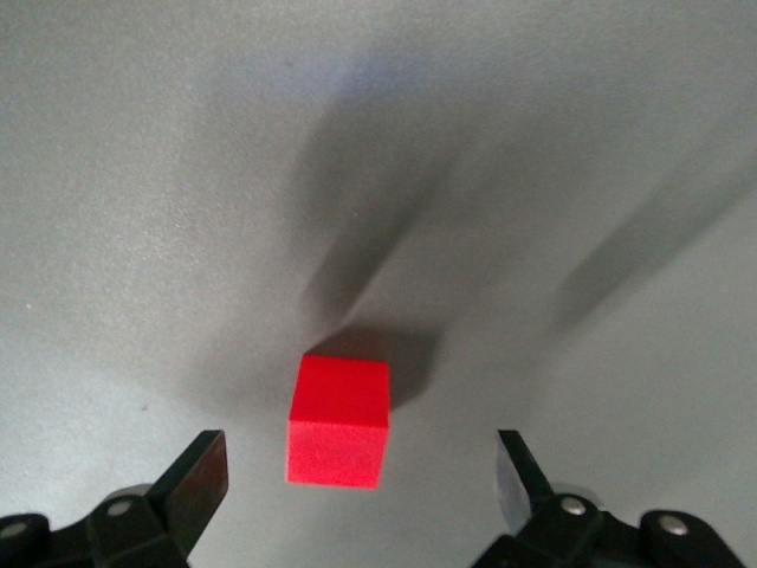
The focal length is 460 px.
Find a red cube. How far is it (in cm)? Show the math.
Location: (337, 434)
Edges: (332, 485), (345, 359)
Size in the image = √((345 − 332)² + (485 − 359)²) = 127 px
True size ≈ 4.6 cm
Depth = focal length × true size / size in the image = 460 × 4.6 / 127 = 16.7 cm
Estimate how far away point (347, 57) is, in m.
0.125
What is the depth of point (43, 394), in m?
0.194
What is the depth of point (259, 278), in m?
0.163
